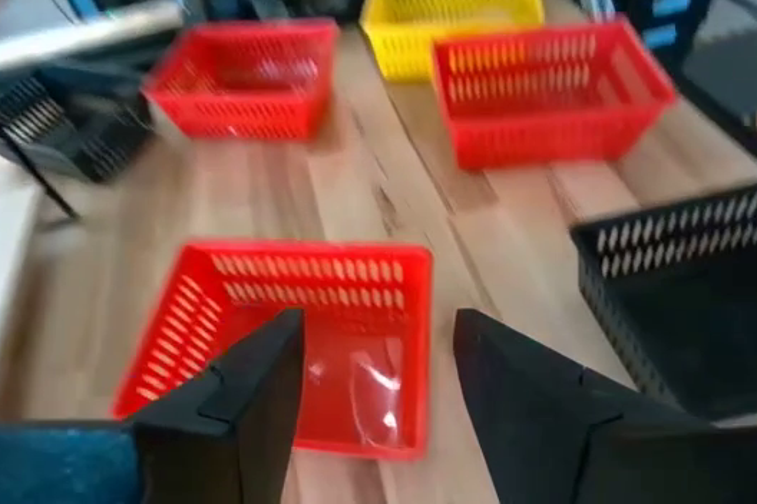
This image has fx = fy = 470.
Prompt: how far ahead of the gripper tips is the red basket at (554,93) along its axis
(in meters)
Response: 0.33

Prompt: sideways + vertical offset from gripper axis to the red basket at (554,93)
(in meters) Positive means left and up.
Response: -0.17, 0.05

